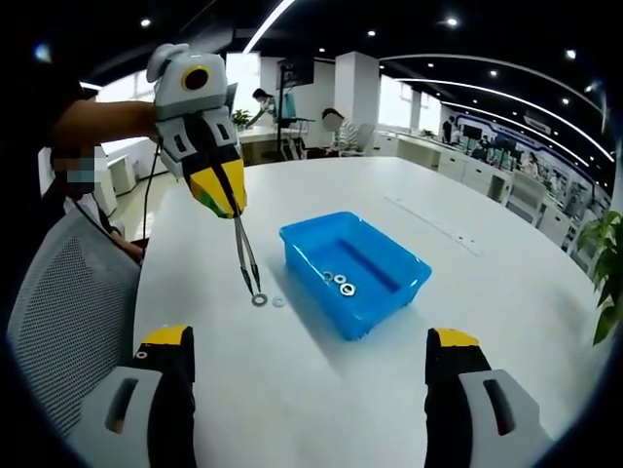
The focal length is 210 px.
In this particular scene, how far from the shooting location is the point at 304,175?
659 millimetres

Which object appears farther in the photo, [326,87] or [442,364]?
[326,87]

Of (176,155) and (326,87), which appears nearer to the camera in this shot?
(176,155)

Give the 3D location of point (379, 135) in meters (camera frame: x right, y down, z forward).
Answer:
(1.095, -1.707, 2.992)

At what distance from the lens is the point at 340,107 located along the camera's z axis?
3694mm

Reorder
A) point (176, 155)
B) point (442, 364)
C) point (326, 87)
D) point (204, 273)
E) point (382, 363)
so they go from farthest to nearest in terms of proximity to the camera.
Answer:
point (326, 87) → point (204, 273) → point (382, 363) → point (176, 155) → point (442, 364)

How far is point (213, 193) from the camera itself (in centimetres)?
14.5

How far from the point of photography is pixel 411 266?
0.232 meters

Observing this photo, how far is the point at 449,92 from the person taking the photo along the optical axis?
3.652 metres

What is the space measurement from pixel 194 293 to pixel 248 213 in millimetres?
229

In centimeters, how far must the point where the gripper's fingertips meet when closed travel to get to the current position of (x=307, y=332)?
8.4

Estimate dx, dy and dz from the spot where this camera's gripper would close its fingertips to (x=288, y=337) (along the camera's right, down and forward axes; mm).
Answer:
(-29, 41, 68)

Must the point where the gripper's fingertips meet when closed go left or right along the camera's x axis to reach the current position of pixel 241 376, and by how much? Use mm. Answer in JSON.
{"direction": "left", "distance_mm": 71}

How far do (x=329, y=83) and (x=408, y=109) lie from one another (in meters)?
2.394

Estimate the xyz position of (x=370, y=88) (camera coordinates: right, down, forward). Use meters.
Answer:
(1.193, -3.123, 3.346)

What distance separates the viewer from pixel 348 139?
211.2cm

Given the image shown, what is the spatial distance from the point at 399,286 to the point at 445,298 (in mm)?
75

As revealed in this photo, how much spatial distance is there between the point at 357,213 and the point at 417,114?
6.169 metres

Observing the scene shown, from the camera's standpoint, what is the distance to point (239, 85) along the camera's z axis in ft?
10.048

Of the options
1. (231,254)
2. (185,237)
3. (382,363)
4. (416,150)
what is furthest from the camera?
(416,150)

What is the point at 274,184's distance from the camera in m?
0.568

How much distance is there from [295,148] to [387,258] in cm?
229.9

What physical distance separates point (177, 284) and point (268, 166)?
0.614m

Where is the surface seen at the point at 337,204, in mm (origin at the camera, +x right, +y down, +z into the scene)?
(55, -78, 469)

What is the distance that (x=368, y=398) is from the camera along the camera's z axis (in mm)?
138

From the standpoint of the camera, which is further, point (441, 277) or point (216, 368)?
point (441, 277)

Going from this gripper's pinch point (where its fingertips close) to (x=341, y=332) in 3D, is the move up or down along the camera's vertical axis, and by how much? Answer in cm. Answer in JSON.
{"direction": "down", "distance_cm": 3.9}
